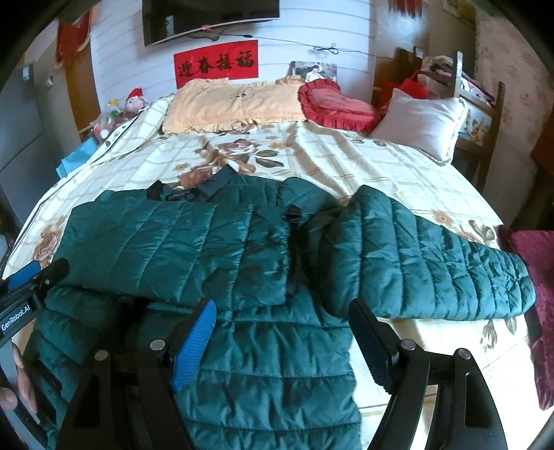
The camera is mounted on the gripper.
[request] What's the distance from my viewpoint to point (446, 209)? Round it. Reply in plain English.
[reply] 33cm or so.
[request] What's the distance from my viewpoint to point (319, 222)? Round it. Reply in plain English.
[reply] 24cm or so.
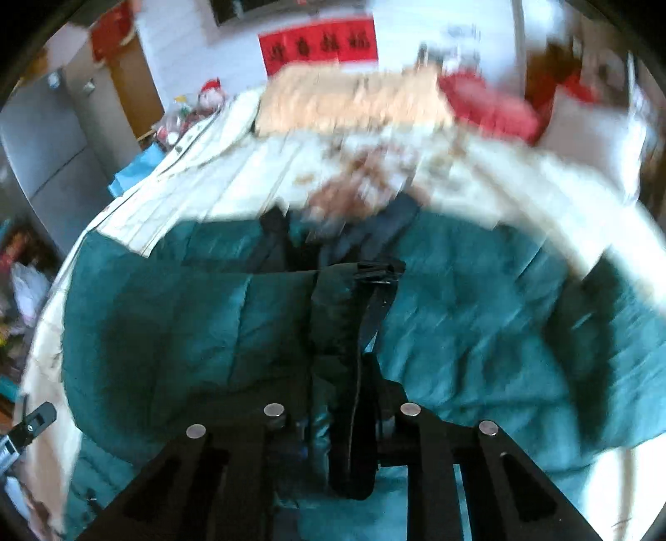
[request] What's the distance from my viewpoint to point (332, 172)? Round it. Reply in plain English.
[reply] 37cm or so.
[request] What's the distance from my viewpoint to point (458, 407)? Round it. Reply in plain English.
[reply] 13cm or so.
